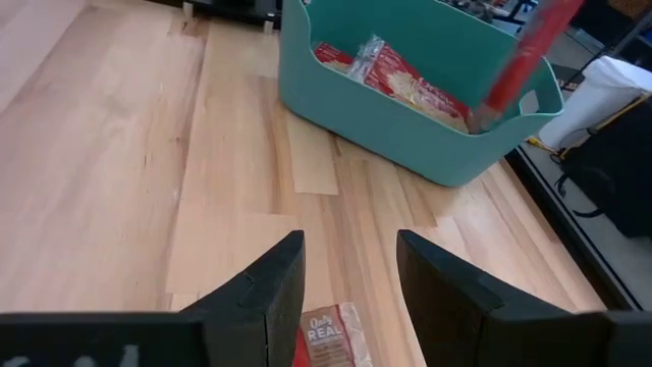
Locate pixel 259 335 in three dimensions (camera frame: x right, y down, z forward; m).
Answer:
(-0.011, 0.026, 0.058)

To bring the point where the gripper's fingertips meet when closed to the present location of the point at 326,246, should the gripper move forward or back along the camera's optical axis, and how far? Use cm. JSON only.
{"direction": "forward", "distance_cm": 15.4}

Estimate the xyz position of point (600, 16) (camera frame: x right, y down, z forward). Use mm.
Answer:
(3375, -2051, 3991)

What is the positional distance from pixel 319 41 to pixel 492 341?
1.371 ft

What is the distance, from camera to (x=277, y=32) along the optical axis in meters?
0.471

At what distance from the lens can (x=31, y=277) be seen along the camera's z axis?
0.189 metres

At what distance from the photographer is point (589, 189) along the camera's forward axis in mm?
1882

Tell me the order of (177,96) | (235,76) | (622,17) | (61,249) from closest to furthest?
(61,249) → (177,96) → (235,76) → (622,17)

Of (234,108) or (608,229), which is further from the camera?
(608,229)

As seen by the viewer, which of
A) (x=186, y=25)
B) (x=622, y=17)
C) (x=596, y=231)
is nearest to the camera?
(x=186, y=25)

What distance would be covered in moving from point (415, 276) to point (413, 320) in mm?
14

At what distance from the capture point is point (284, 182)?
29.3 cm

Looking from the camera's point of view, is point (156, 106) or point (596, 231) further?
point (596, 231)

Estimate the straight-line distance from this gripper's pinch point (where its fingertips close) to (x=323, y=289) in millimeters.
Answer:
141

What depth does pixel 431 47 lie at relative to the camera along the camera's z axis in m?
0.417

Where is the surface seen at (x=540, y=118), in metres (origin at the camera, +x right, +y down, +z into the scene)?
(0.176, -0.054, 0.266)

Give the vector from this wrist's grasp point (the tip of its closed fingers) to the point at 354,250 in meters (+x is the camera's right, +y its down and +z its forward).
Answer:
(0.014, 0.034, 0.158)

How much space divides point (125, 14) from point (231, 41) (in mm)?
124

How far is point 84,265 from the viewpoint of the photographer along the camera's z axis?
0.201 meters

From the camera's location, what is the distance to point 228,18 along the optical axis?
0.452 metres

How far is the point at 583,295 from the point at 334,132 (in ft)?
0.945

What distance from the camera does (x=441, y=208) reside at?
33.2cm

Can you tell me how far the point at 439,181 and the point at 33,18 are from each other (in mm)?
451

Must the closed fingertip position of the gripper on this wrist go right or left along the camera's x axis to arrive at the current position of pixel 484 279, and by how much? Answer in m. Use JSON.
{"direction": "right", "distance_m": 0.023}

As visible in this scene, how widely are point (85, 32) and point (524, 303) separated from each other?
448mm

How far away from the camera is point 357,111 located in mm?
315

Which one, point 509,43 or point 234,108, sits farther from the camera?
point 509,43
